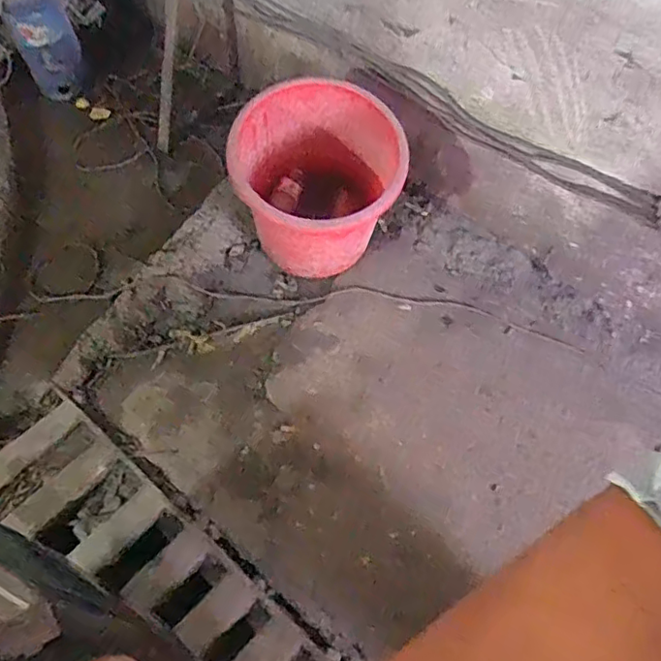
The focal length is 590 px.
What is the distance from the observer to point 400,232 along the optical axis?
1.611 metres

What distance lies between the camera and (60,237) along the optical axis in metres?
1.563

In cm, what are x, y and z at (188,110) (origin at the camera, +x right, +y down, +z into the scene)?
(-40.9, -63.3, 170.4)

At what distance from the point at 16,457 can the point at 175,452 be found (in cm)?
32.6

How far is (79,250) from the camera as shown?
5.161 feet

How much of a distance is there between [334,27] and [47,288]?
96.3 cm

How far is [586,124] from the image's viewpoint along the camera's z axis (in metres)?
1.164

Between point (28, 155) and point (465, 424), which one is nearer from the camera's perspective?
point (465, 424)

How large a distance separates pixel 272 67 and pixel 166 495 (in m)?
1.219

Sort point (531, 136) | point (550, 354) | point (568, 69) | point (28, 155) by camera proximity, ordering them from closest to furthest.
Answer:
point (568, 69) → point (531, 136) → point (550, 354) → point (28, 155)

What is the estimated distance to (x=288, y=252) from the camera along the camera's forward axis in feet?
4.334

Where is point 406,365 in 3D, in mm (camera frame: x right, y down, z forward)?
(180, 83, 1395)

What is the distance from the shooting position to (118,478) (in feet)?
4.127

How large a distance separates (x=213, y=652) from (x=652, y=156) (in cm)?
125.8

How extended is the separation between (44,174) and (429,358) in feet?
3.776

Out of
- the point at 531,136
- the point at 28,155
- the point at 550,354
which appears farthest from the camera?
the point at 28,155

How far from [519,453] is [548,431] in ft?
0.282

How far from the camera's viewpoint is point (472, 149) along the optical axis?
1399mm

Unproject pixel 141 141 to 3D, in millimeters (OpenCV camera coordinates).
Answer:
(-546, -546, 1714)

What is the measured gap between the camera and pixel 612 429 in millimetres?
1306

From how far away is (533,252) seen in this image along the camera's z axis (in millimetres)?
1478

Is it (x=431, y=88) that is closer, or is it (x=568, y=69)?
(x=568, y=69)

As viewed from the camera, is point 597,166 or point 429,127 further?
point 429,127
